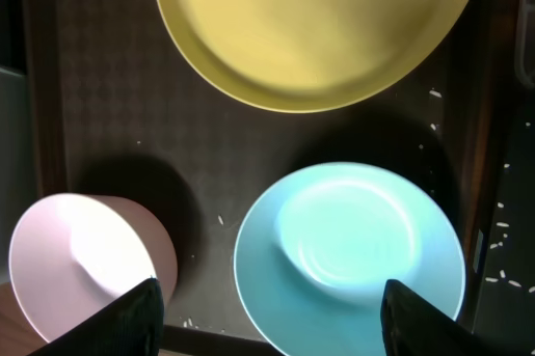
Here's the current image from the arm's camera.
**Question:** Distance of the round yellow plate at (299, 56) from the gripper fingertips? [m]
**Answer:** 0.163

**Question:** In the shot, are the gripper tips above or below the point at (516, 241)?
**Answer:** below

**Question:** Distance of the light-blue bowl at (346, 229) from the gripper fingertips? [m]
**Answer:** 0.133

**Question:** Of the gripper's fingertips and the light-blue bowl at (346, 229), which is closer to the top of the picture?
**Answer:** the light-blue bowl at (346, 229)

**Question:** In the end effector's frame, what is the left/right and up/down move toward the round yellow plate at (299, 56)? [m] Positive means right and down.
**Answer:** 0.019, -0.057

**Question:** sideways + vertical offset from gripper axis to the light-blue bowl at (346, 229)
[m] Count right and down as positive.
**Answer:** 0.050, 0.045

